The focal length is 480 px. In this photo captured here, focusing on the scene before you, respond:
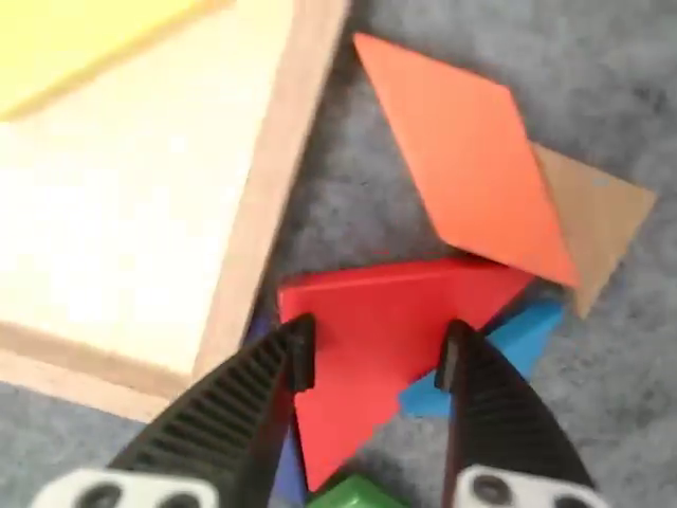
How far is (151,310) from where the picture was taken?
0.125 m

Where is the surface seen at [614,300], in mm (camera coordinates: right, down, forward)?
(73, 13, 125)

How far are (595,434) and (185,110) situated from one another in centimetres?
14.3

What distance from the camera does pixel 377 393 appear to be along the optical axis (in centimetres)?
13.1

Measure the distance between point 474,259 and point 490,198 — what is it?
18 mm

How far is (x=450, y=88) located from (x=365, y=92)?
19 mm

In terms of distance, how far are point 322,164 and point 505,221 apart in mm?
44

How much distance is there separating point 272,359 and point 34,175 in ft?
0.230

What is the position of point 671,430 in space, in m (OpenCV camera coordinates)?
(0.100, 0.053, 0.141)

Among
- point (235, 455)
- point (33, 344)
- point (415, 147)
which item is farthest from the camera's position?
point (33, 344)

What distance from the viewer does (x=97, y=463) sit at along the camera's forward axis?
5.94 inches

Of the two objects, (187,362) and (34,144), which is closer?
(34,144)

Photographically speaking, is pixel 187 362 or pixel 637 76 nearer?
pixel 637 76

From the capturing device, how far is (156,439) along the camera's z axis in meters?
0.082

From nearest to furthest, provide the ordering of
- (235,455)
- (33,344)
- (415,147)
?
(235,455) < (415,147) < (33,344)

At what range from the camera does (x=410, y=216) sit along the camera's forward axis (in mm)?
118

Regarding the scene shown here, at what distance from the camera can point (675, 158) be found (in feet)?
0.365

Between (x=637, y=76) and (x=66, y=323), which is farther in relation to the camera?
(x=66, y=323)

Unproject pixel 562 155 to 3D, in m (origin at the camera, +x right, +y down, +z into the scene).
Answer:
(0.050, -0.020, 0.104)

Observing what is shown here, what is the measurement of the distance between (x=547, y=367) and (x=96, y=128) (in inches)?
5.10

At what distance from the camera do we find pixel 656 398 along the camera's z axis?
0.137 meters

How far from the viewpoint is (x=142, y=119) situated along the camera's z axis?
0.106 metres

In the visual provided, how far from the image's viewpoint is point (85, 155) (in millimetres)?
110
